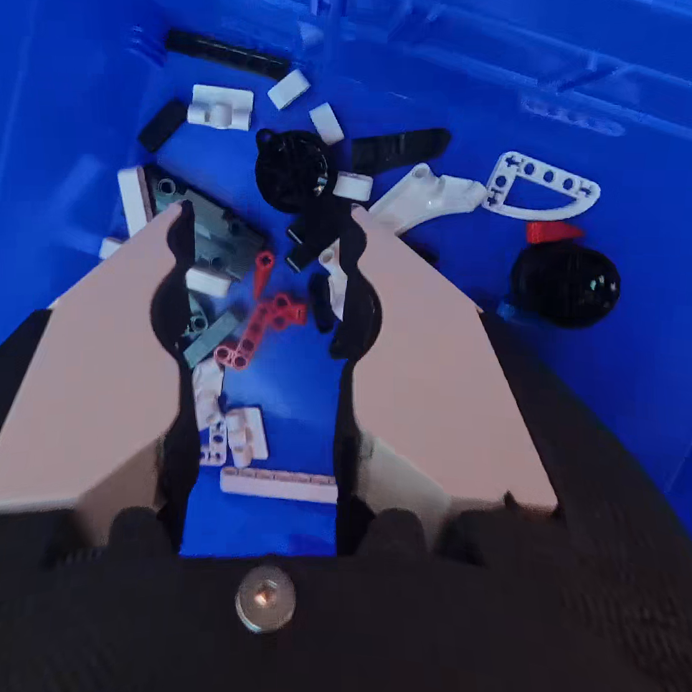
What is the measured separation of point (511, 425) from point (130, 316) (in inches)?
2.56

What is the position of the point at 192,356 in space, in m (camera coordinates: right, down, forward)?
(-0.066, 0.003, 0.207)

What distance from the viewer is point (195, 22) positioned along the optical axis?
0.156 metres

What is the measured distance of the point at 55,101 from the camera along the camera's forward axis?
123 millimetres

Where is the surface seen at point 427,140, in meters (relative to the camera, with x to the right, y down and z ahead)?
(0.030, -0.080, 0.187)

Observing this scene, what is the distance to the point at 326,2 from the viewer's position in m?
0.122

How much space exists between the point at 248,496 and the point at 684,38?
216mm

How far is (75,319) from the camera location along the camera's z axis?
85mm

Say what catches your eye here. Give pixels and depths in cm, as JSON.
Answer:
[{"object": "blue plastic bin", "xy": [8, 58], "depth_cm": 10.0}]

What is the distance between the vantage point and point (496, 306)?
218 mm

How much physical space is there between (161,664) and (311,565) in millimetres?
17

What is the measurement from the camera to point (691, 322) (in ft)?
0.747

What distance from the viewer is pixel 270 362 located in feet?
0.718

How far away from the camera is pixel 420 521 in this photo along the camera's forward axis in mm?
67
